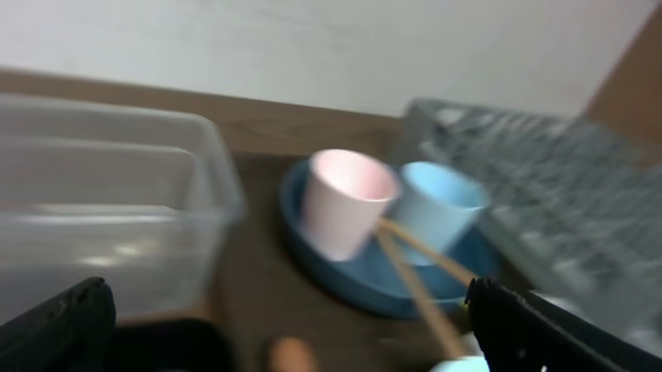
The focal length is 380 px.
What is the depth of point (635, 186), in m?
0.66
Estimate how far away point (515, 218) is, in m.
0.40
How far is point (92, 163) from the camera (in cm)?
31.0
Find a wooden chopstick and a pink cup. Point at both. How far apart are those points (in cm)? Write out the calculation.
Wooden chopstick: pixel (452, 266), depth ~ 31.4 cm
Pink cup: pixel (352, 214), depth ~ 30.6 cm
Gap across the image ~ 9.5 cm
Depth gap = 31.4 - 30.6 = 0.8 cm
Distance = sqrt(gap across the image**2 + depth gap**2) = sqrt(9.5**2 + 0.8**2) = 9.5 cm
